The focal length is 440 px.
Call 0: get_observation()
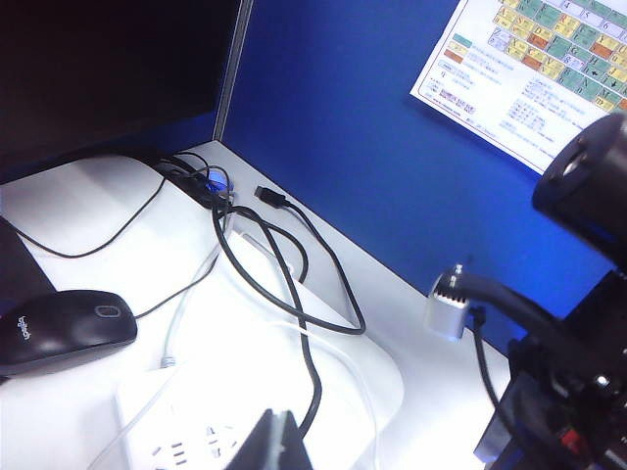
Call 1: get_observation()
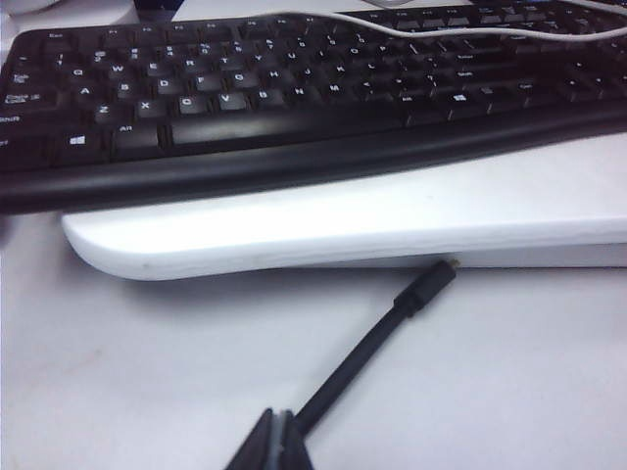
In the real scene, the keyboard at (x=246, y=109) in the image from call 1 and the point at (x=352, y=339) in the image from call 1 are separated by 123 millimetres, point to point.
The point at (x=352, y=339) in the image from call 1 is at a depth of 212 millimetres.
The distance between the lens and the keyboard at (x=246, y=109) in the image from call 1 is 216 millimetres.
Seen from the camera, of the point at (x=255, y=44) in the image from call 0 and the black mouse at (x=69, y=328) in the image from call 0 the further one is the point at (x=255, y=44) in the image from call 0.
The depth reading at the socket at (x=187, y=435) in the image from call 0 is 332 millimetres.
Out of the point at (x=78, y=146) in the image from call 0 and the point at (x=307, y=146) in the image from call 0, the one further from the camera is the point at (x=307, y=146) in the image from call 0.
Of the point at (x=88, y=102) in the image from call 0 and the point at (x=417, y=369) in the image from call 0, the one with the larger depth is the point at (x=417, y=369) in the image from call 0.
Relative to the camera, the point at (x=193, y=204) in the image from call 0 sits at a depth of 547 millimetres.
